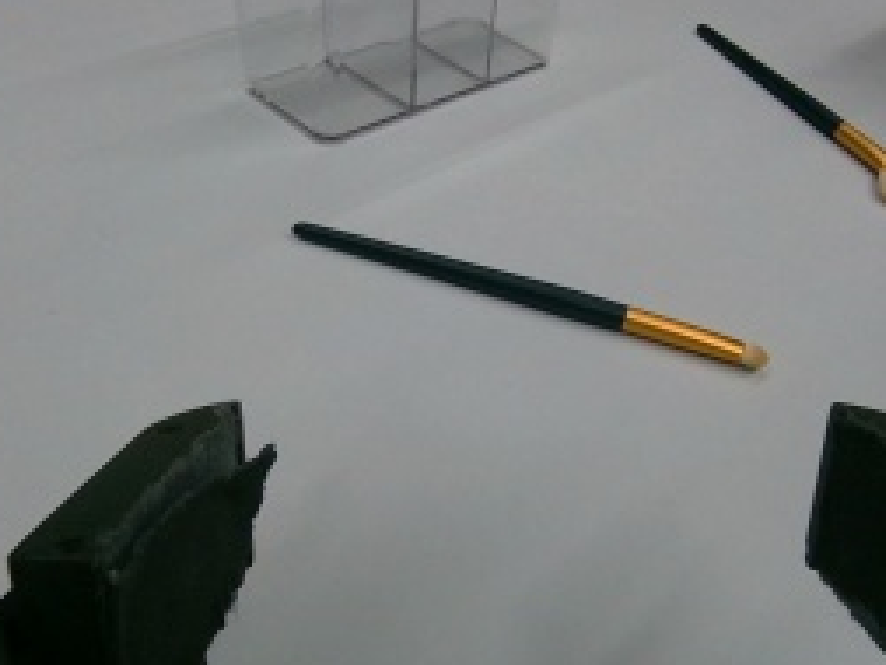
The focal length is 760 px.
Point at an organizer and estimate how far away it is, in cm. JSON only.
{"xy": [365, 47], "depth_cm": 27.5}
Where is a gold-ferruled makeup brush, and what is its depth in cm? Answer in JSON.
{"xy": [551, 299], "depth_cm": 23.3}
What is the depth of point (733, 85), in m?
0.350
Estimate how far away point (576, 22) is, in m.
0.384
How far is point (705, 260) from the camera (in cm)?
26.0
